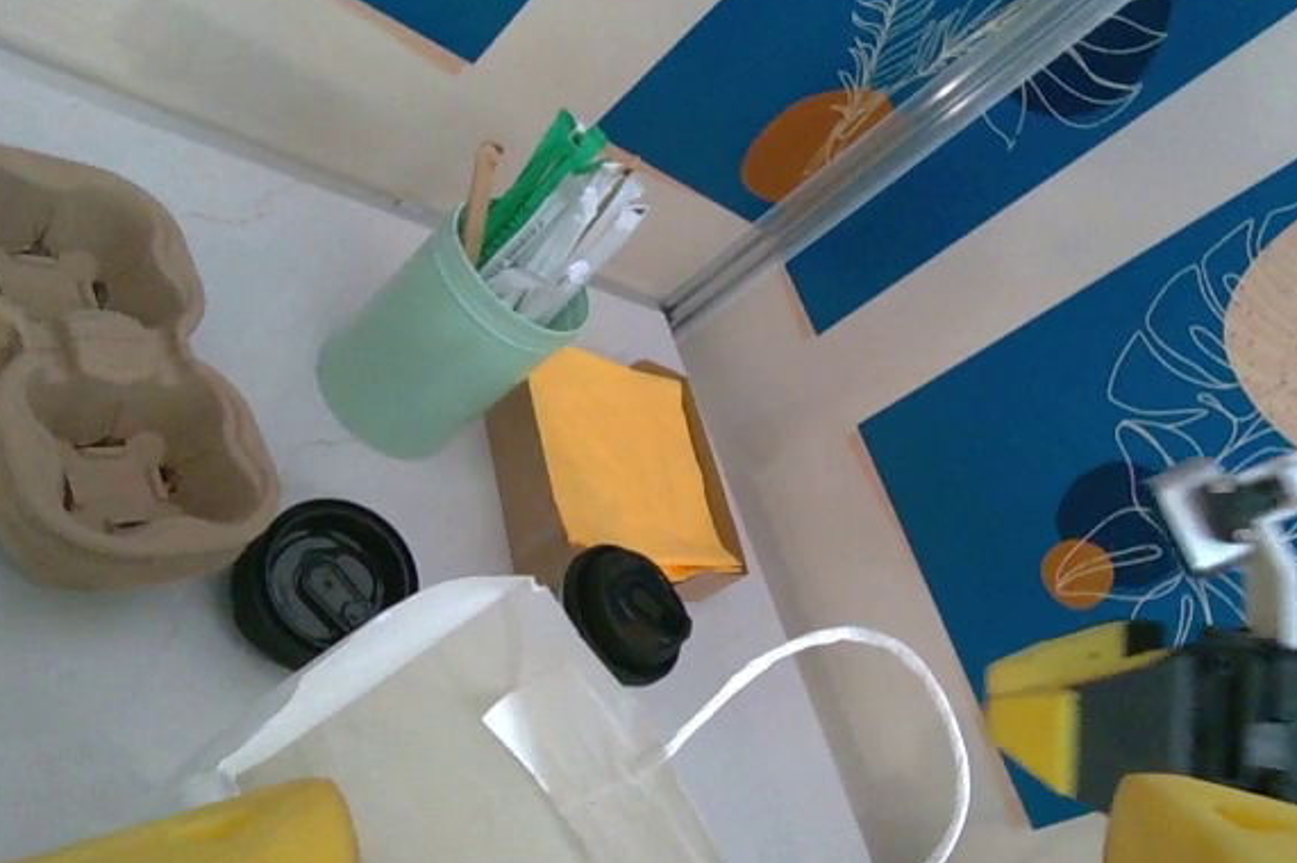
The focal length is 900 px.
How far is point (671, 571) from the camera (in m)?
0.714
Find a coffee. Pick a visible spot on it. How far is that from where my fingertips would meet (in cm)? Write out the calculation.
Where the fingertips would meet: at (729, 824), depth ≈ 9.4 cm
Coffee: at (625, 612), depth ≈ 51.7 cm
Forward = object depth - fingertip depth = 51.7 - 9.4 = 42.3 cm
Right of the fingertips ≈ -5.3 cm
Down from the fingertips ≈ 3.5 cm
Total distance = √(forward² + right² + down²) = √(42.3² + (-5.3)² + 3.5²) = 42.8 cm
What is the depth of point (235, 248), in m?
0.584
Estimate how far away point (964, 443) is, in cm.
85.8
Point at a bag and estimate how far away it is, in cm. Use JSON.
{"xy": [509, 811], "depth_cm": 30.5}
